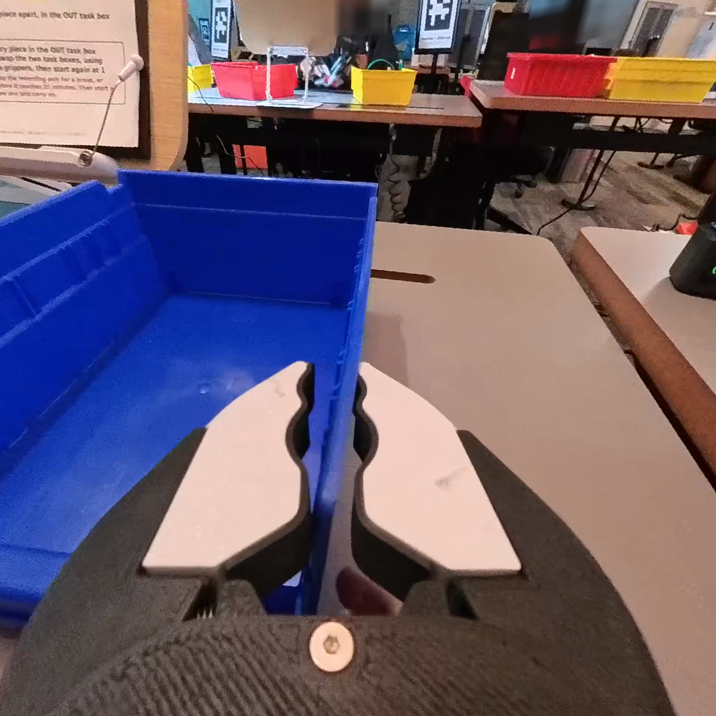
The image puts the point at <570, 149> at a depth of 141.3 inches.
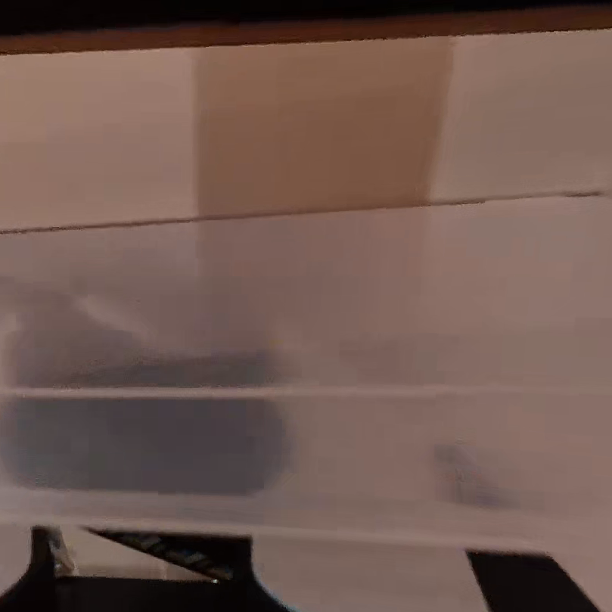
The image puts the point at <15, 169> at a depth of 5.4 inches.
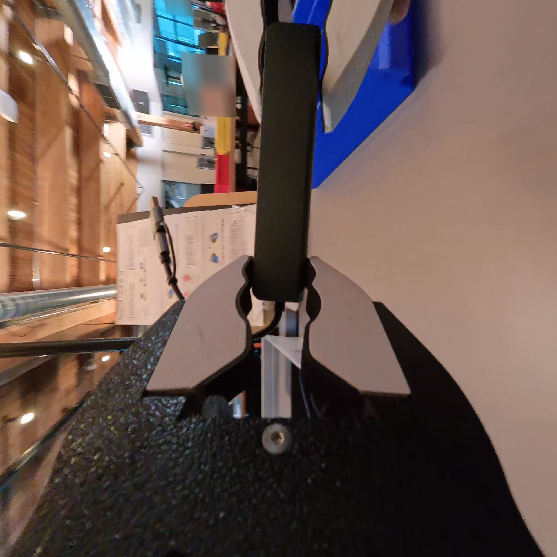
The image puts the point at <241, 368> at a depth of 2.7 inches.
